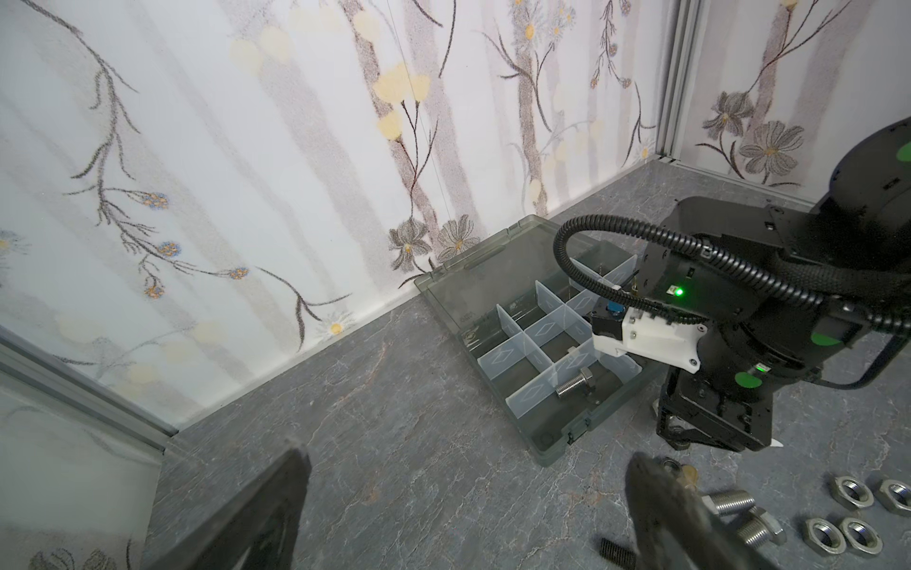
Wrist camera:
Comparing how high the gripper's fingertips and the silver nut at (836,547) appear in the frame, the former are higher.
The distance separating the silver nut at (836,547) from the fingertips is 39.7 centimetres.
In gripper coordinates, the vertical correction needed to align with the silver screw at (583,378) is 19.6 centimetres down.
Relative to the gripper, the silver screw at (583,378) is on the right.
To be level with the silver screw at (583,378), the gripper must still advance 24.4 centimetres.
